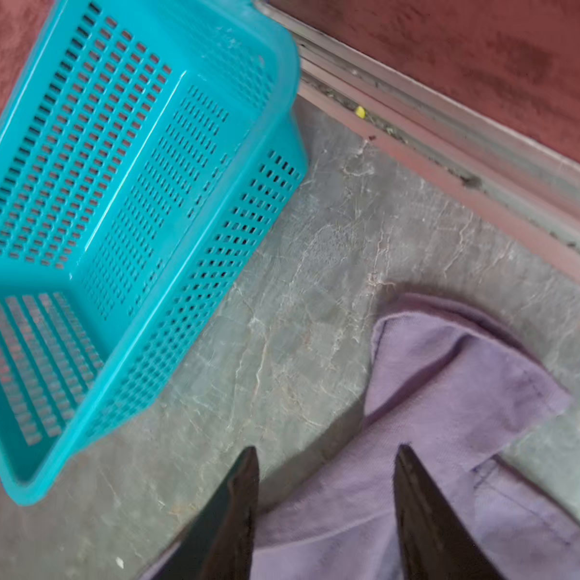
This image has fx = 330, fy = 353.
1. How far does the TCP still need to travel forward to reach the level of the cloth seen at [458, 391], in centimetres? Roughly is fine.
11 cm
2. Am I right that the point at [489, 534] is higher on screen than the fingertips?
No
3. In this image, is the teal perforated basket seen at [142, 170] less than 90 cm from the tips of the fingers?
Yes
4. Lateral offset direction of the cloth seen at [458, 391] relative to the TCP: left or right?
Right
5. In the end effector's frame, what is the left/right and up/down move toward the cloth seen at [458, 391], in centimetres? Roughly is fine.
9 cm right and 7 cm down
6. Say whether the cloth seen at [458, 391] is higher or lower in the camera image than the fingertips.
Higher
